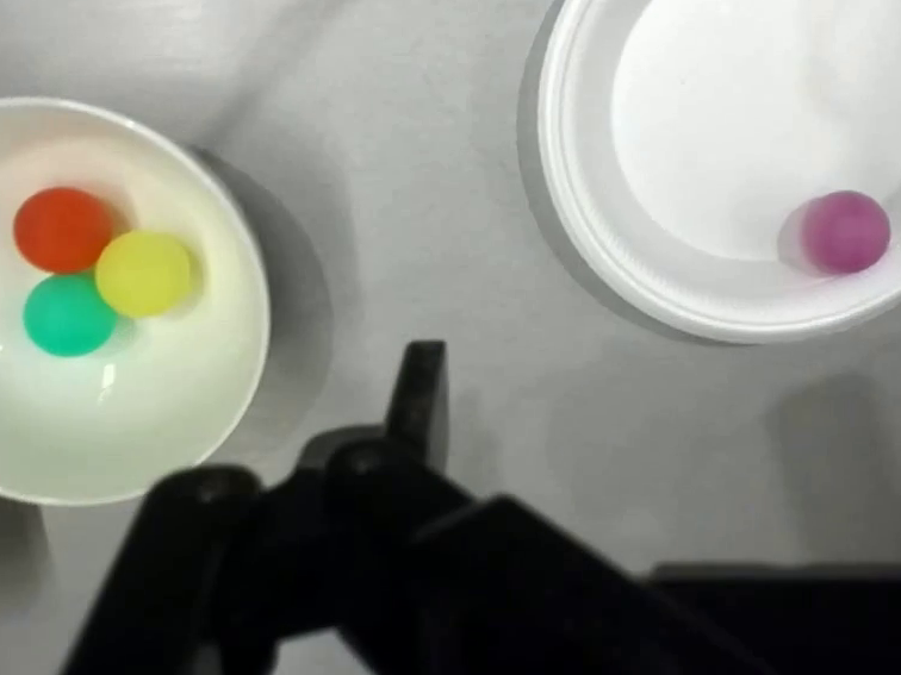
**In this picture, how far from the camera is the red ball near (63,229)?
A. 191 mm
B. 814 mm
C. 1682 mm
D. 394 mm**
D. 394 mm

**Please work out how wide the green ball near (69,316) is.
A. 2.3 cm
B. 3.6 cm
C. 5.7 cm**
B. 3.6 cm

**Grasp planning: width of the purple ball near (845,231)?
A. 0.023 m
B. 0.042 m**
B. 0.042 m

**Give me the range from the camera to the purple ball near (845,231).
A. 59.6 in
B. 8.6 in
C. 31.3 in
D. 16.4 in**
D. 16.4 in

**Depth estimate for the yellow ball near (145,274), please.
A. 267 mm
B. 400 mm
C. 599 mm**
B. 400 mm

